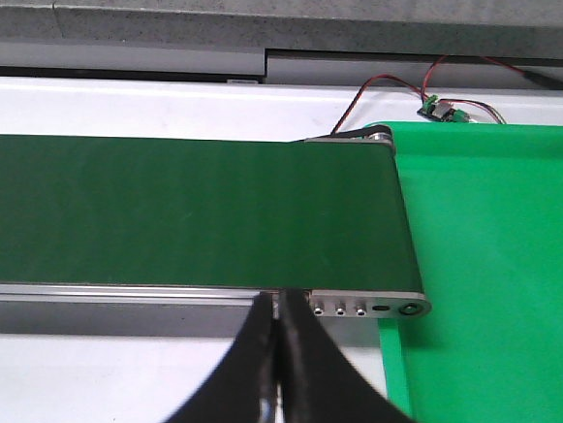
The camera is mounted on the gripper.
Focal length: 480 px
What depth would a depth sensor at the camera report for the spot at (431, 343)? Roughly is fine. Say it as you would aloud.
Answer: thirty-six centimetres
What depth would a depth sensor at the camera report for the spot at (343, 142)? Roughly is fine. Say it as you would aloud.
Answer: forty-one centimetres
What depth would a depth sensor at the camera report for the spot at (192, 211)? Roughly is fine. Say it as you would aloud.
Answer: thirty-six centimetres
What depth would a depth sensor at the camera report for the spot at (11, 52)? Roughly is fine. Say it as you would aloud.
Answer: fifty-five centimetres
